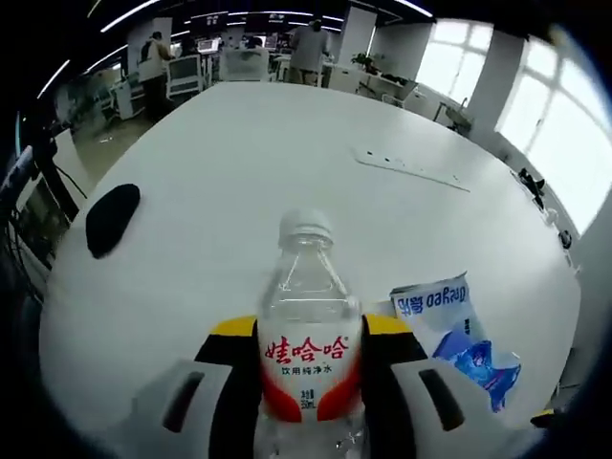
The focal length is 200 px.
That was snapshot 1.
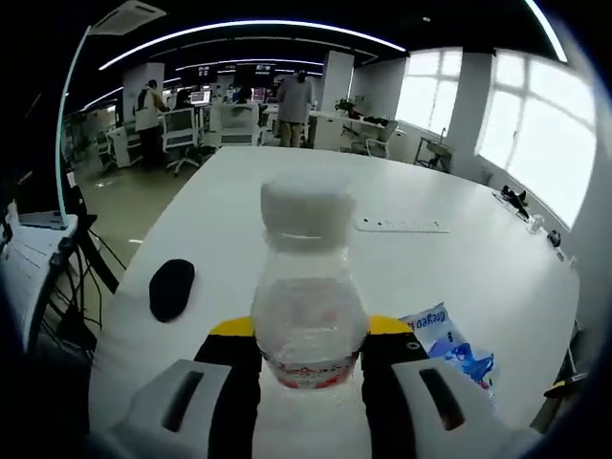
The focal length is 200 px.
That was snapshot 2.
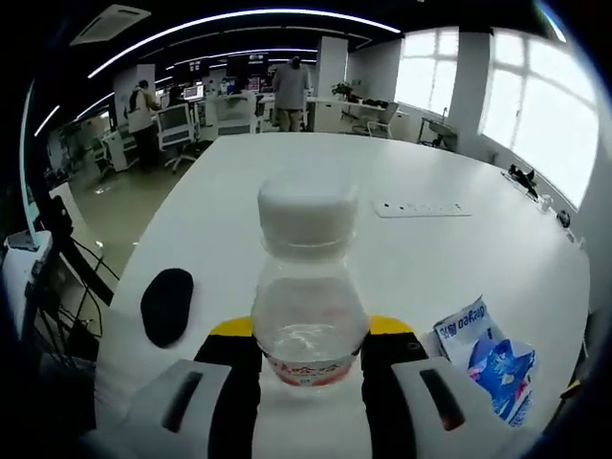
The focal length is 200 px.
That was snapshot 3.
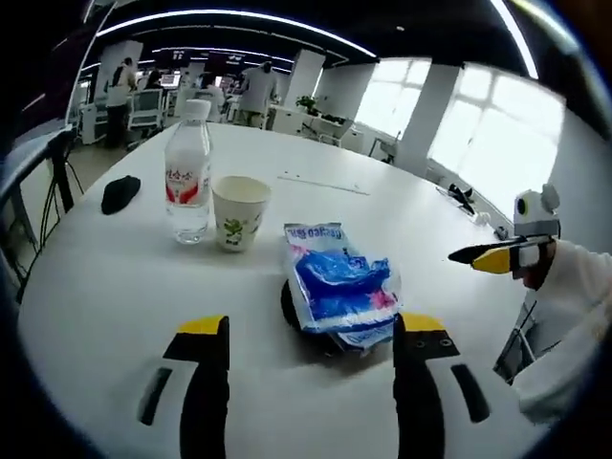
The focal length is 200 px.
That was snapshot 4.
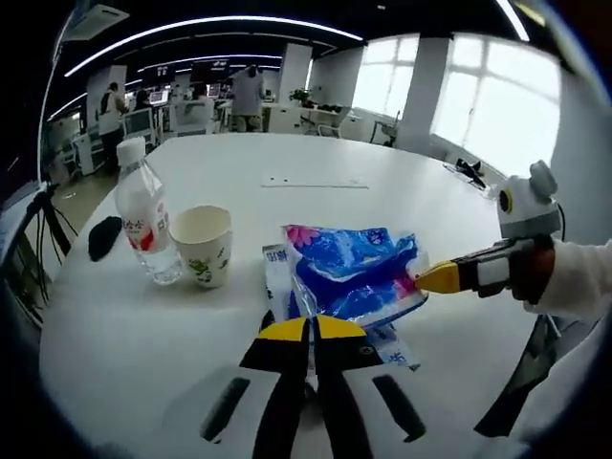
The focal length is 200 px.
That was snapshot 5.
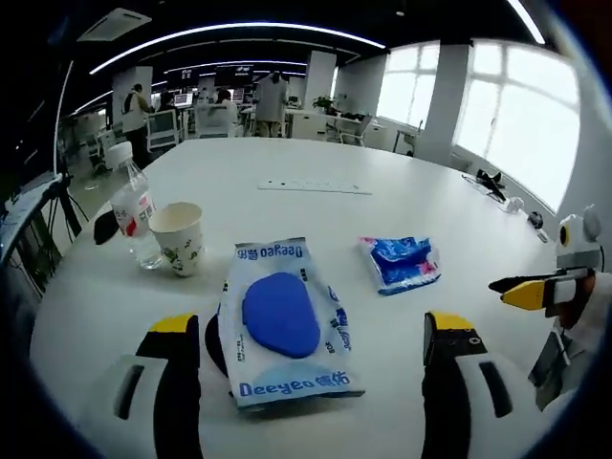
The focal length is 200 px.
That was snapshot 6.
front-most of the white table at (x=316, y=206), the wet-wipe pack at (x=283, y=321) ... wet-wipe pack
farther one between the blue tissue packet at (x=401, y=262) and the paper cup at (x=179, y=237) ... blue tissue packet
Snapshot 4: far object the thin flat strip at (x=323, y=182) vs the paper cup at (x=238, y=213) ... thin flat strip
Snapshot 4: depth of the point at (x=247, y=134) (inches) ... 31
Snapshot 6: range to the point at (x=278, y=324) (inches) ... 7
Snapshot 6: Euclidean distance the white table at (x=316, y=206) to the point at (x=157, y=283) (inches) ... 13
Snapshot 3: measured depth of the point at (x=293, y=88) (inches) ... 82
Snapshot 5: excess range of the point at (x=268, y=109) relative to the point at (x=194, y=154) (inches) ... 82
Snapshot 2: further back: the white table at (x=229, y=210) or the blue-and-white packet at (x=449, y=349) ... white table
